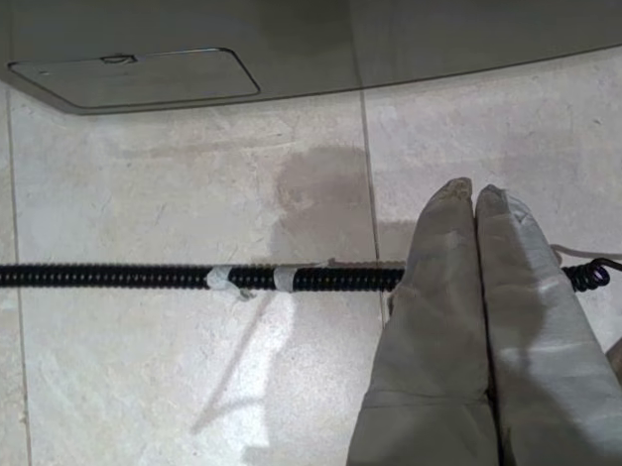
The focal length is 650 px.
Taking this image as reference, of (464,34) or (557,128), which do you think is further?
(557,128)

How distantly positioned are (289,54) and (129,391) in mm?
340

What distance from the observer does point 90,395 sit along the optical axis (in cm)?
63.0

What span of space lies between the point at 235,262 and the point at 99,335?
0.463 feet

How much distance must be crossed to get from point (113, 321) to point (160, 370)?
62mm

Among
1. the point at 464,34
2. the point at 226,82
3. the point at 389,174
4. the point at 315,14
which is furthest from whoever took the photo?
the point at 389,174

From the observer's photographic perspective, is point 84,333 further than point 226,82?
Yes

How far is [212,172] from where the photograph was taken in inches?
24.73

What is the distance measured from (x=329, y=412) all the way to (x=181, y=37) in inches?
13.50

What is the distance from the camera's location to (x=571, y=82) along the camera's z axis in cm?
58.9

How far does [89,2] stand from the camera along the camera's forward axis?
407 mm

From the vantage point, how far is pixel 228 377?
61.3cm

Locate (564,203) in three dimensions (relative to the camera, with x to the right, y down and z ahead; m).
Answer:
(0.236, -0.028, 0.580)

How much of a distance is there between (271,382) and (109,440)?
15.6 cm

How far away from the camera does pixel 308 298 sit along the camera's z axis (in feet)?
2.00

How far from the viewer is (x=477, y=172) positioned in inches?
23.49

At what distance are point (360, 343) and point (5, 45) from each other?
1.172 feet

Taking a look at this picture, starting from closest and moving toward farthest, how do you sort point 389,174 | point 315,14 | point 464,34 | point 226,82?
point 315,14, point 464,34, point 226,82, point 389,174

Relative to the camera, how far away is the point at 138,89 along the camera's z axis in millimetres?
563

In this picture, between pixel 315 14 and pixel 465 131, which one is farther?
pixel 465 131

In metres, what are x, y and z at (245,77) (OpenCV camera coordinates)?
(-0.051, -0.126, 0.547)

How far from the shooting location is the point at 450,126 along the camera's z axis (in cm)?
60.2

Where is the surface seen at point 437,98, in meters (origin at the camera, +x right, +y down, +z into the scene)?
(0.120, -0.127, 0.605)
